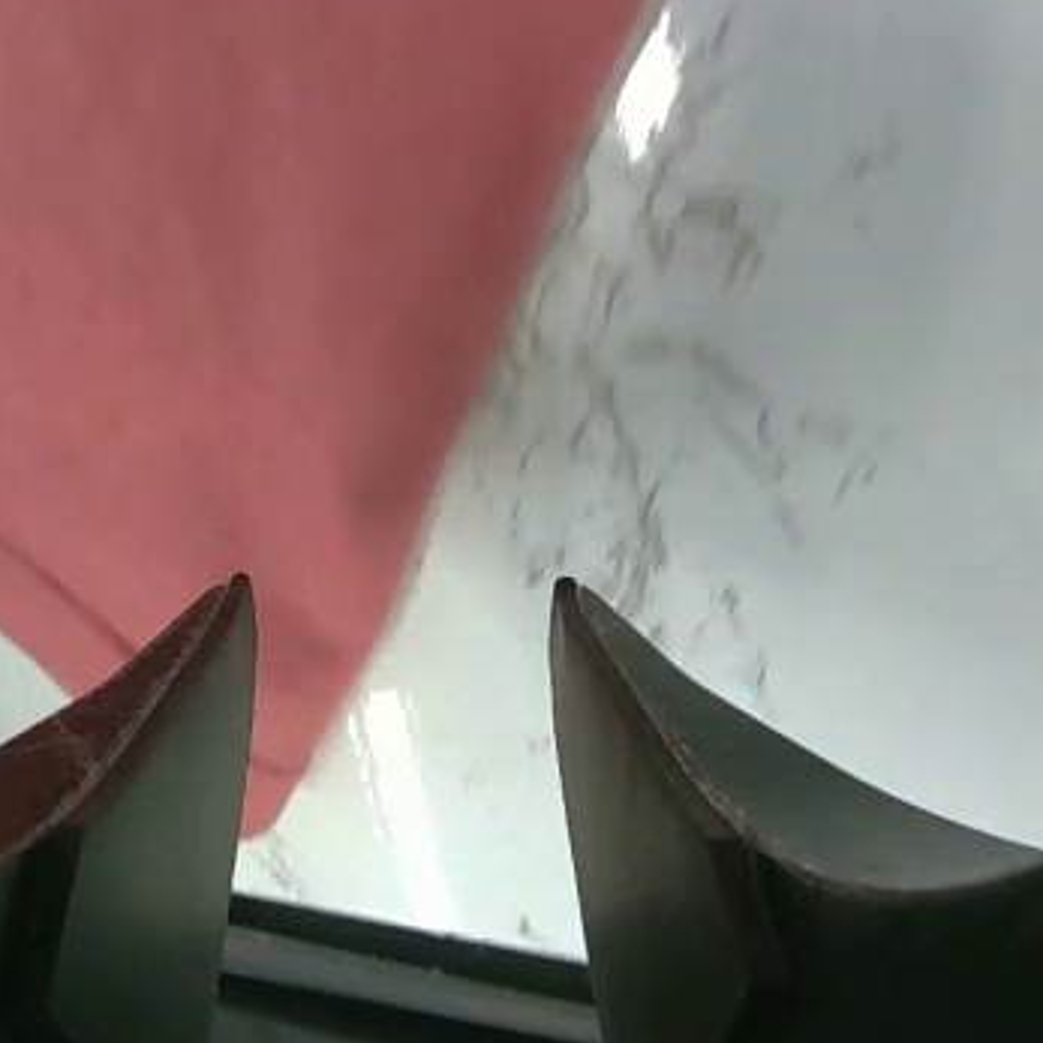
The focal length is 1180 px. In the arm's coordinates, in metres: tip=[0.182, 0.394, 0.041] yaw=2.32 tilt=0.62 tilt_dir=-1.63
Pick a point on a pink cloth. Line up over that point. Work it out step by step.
Pink cloth: pixel (49, 127)
Spot straight below the gripper: (487, 516)
Offset right in the picture: about -0.070 m
Offset up in the picture: about 0.051 m
Picture right, in the arm's axes = (cos(yaw), sin(yaw)) = (cos(2.32), sin(2.32)) = (-0.681, 0.732)
Picture up, in the arm's axes = (-sin(yaw), cos(yaw)) = (-0.732, -0.681)
Move = offset right * picture right + offset up * picture up = -0.070 * (-0.681, 0.732) + 0.051 * (-0.732, -0.681) = (0.010, -0.086) m
Target = tip + move = (0.182, 0.394) + (0.010, -0.086) = (0.192, 0.308) m
Distance to move = sqrt(0.010^2 + (-0.086)^2) = 0.087 m
Lined up before the move (within 0.02 m)? 0.087 >= 0.02, so no
